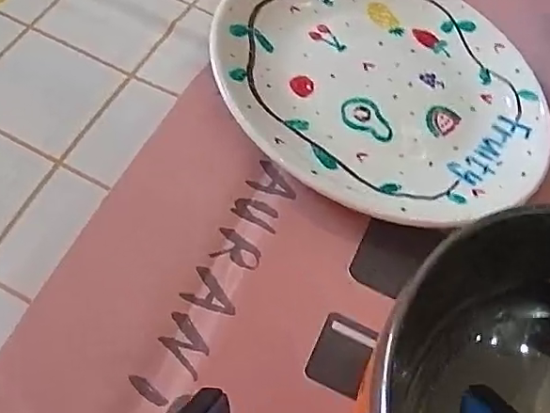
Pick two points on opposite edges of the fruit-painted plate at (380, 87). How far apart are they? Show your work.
Real size ≈ 14.0 cm
Edges: (220, 4), (543, 179)
Apparent size = √((543 - 220)² + (179 - 4)²) = 367 px
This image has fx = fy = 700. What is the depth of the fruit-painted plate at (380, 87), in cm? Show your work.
Distance = focal length · real size / apparent size = 700 · 14.0 / 367 = 26.7 cm
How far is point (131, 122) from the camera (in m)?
0.232
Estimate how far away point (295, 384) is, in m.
0.202
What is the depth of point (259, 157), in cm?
24.1
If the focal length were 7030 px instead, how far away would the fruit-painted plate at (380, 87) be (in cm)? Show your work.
Distance = focal length · real size / apparent size = 7030 · 14.0 / 367 = 268.2 cm
